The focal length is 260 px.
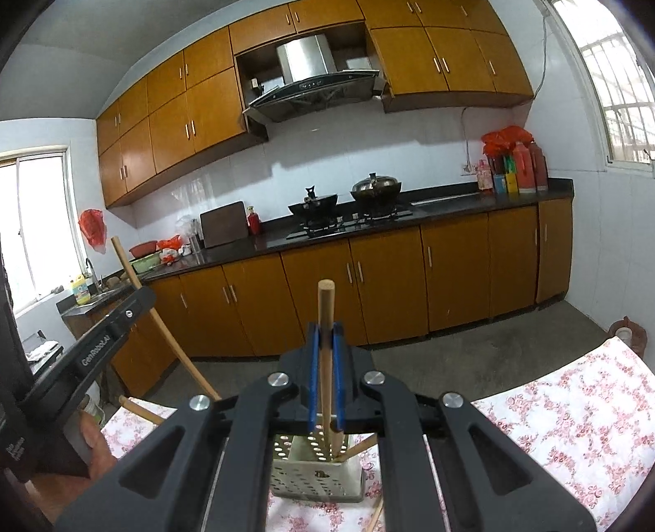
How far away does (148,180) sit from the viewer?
4.948 ft

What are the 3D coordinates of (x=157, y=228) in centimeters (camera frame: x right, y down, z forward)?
(-161.2, -35.6, 200.5)

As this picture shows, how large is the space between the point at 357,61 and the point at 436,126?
76.1 centimetres

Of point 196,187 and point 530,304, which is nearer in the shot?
point 530,304

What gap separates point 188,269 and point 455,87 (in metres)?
2.017

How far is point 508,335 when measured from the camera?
1.194 metres

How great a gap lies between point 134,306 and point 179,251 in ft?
6.893

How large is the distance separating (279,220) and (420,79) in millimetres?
1384

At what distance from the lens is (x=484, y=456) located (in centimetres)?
4.6

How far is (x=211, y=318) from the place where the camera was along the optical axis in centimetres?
152.3

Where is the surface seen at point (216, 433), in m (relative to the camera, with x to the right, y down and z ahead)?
(-0.035, 0.052, 0.061)

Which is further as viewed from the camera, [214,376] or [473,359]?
[214,376]

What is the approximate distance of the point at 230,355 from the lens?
5.289 ft

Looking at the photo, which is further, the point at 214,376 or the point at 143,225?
the point at 143,225

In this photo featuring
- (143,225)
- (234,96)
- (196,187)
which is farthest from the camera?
(143,225)

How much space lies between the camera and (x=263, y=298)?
143.0 centimetres

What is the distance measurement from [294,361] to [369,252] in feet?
3.999

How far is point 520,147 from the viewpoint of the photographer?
115.4cm

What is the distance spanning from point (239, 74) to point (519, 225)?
76.82 inches

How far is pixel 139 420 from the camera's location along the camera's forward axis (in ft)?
1.246

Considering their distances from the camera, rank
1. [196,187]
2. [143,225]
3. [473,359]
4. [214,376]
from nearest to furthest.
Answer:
[473,359]
[214,376]
[196,187]
[143,225]

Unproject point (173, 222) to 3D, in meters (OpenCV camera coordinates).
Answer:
(-1.385, -0.397, 1.965)

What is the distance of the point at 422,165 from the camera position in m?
1.616
